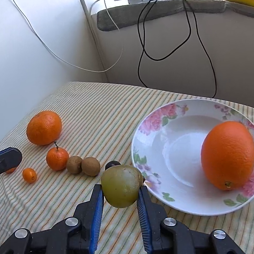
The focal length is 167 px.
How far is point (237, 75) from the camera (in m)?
0.34
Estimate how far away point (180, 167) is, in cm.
19.6
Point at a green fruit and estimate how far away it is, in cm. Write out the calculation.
Position in the image: (121, 185)
Edges: (112, 206), (127, 165)
Span in pixels = sqrt((127 - 112)^2 + (206 - 165)^2) = 44 px
Actual span: about 3.0 cm
Distance from the camera = focal length * actual span / span in pixels = 167 * 3.0 / 44 = 11.4 cm
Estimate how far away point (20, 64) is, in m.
0.36
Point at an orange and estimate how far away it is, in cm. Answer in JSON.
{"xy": [228, 156], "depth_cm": 12.7}
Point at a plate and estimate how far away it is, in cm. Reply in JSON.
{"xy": [175, 205], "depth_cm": 14.2}
